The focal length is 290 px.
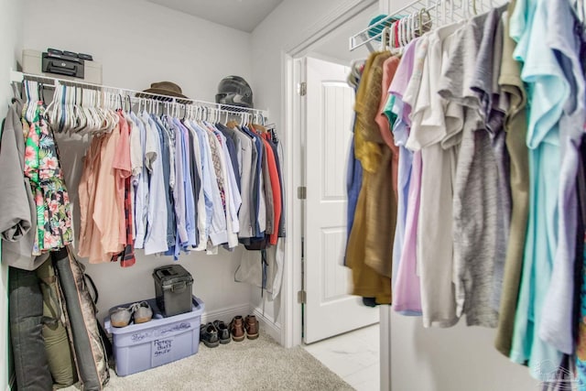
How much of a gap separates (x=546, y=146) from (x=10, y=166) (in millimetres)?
1969

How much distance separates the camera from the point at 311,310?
89.8 inches

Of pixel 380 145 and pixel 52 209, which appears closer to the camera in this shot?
pixel 380 145

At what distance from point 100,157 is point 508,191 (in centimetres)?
195

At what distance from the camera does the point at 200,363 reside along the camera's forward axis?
2.00 metres

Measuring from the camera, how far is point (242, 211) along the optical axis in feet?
6.66

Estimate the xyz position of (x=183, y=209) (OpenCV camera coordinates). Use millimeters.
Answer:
(-666, 84, 1771)

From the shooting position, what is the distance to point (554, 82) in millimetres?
537

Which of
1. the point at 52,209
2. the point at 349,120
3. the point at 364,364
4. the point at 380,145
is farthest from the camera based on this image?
the point at 349,120

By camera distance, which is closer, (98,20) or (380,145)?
(380,145)

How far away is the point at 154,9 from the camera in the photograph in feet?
7.52

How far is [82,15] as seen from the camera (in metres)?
2.04

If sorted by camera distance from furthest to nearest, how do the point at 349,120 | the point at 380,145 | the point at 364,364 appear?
1. the point at 349,120
2. the point at 364,364
3. the point at 380,145

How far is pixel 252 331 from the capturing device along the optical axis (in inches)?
92.5

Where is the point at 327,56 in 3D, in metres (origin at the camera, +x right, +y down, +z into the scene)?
(0.30, -1.23, 2.57)

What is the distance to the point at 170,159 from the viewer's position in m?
1.78

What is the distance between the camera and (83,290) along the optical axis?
1.81 m

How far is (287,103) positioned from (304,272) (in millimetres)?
1308

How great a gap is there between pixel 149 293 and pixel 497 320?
2352mm

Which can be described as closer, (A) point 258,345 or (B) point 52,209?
(B) point 52,209

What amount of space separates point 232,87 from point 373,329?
2.40 meters

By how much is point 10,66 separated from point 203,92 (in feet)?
4.02

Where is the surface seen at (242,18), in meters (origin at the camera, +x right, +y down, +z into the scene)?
(-0.43, -1.51, 2.49)
